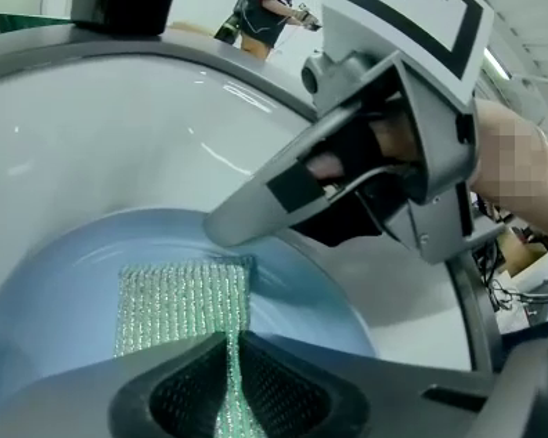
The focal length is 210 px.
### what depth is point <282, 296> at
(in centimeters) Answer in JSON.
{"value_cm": 13.6}

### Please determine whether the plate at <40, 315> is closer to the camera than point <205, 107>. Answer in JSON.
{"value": true}

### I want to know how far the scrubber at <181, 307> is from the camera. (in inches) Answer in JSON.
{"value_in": 4.3}

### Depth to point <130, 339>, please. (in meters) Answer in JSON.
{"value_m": 0.094}

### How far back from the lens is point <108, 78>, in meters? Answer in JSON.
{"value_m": 0.104}

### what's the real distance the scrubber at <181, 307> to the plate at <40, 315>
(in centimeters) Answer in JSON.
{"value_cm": 10.8}

